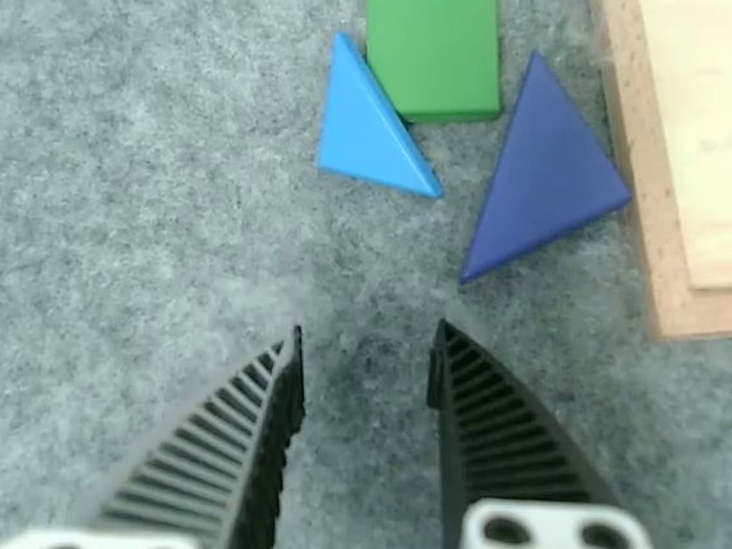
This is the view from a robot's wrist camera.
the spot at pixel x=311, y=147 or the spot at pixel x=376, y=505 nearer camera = the spot at pixel x=376, y=505
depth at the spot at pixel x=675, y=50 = 157 mm
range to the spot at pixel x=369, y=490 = 141 mm
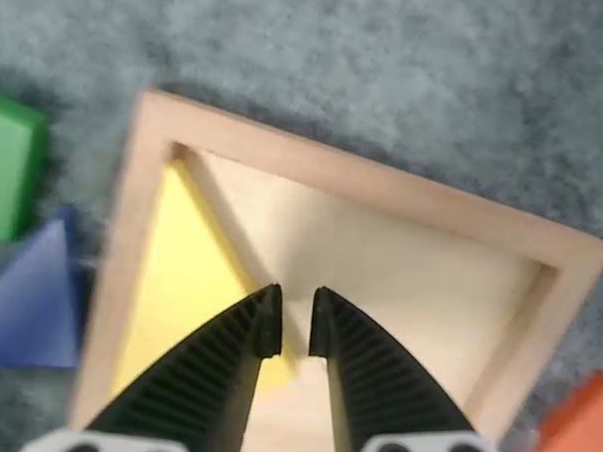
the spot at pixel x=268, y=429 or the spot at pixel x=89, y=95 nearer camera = the spot at pixel x=89, y=95
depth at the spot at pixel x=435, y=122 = 116 mm
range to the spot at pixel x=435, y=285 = 126 mm
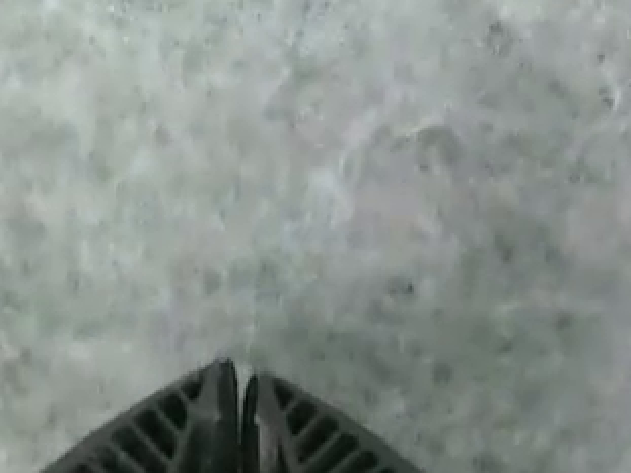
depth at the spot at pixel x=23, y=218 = 159 mm
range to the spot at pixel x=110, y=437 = 110 mm
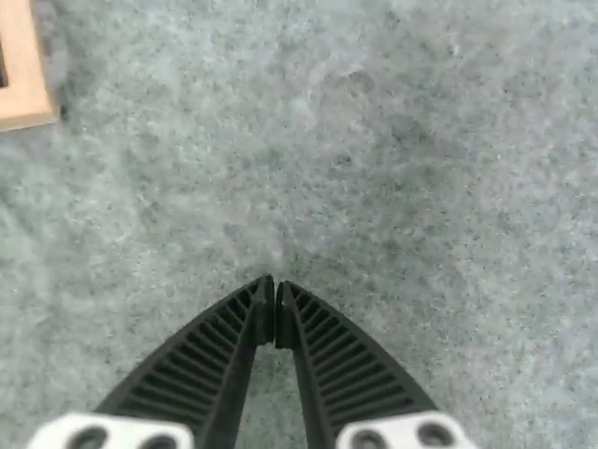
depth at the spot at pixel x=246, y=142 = 148 mm
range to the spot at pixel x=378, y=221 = 152 mm
